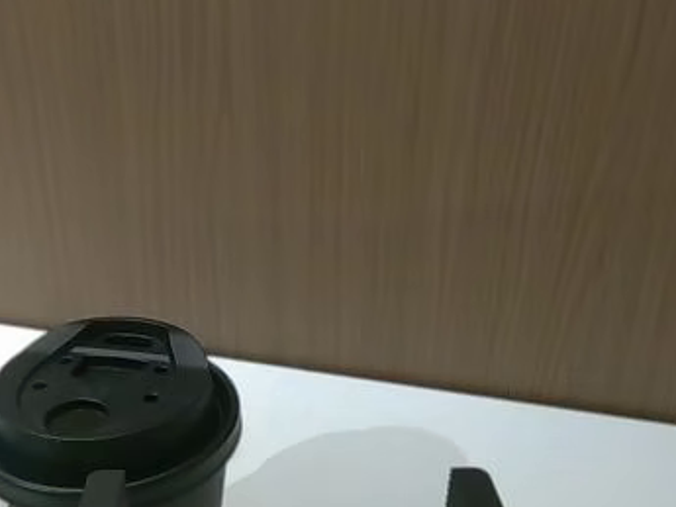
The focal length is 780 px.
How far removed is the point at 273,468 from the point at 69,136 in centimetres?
22.0

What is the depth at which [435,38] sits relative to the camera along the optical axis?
0.37 meters

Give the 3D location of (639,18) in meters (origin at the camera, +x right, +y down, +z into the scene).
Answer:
(0.125, -0.098, 0.353)

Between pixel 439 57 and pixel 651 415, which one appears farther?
pixel 651 415

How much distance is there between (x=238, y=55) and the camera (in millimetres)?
396

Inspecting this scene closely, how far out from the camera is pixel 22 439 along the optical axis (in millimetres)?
215

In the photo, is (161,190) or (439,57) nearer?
(439,57)

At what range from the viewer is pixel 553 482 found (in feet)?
1.23

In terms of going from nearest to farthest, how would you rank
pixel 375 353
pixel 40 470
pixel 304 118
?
1. pixel 40 470
2. pixel 304 118
3. pixel 375 353

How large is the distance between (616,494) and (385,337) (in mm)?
141

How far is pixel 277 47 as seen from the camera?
39.0cm

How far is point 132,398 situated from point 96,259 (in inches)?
9.59

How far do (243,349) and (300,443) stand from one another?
89 millimetres

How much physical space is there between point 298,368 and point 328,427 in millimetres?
61

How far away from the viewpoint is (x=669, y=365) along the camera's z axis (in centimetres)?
41.1

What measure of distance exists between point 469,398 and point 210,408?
22.9 centimetres

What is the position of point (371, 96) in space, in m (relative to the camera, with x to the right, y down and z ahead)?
(0.015, -0.075, 0.389)

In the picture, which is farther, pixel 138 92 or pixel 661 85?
pixel 138 92

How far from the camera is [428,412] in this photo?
424 millimetres

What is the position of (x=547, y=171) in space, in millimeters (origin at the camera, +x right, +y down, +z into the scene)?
(97, -38, 385)

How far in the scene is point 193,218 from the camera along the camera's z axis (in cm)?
43.5

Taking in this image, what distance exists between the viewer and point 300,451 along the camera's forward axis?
15.12 inches

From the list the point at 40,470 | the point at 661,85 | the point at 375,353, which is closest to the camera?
the point at 40,470
